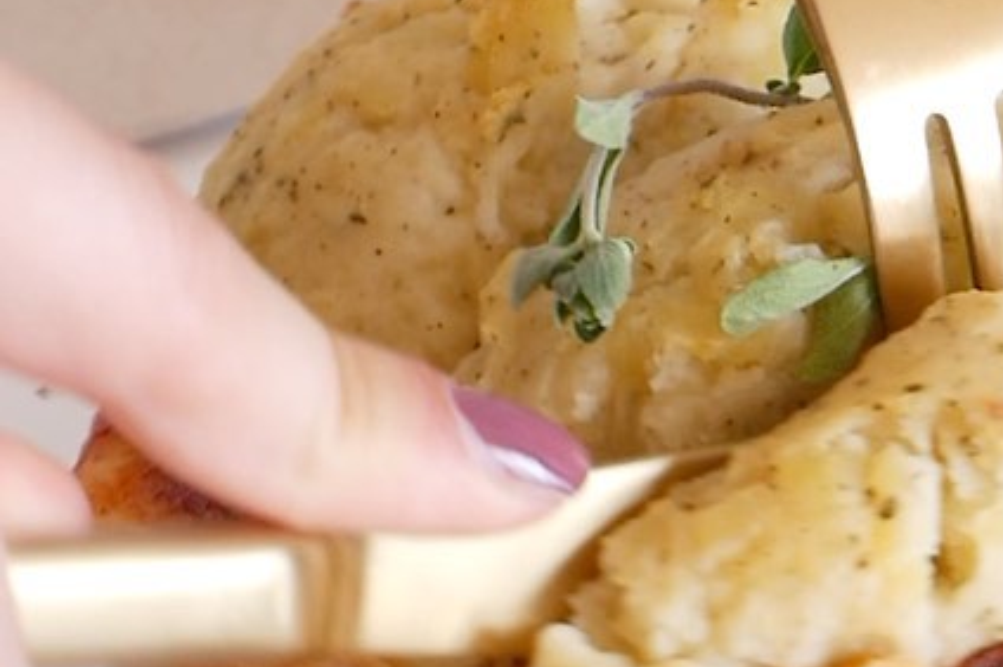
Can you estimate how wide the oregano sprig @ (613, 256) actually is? 2.6 cm
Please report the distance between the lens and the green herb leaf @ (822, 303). 41.2 cm
